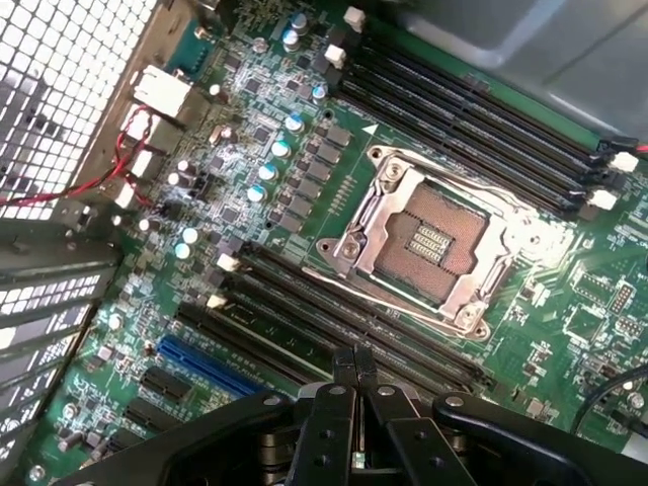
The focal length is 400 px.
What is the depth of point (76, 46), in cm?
14.7
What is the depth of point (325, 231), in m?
0.212
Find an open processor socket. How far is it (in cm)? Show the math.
Pixel: (430, 243)
Opposite edges: (360, 205), (503, 277)
Span in the image = √((503 − 360)² + (277 − 205)²) = 160 px
Actual span ≈ 8.2 cm
Depth = focal length × actual span / span in the image = 400 × 8.2 / 160 = 20.5 cm
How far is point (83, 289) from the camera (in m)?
0.197
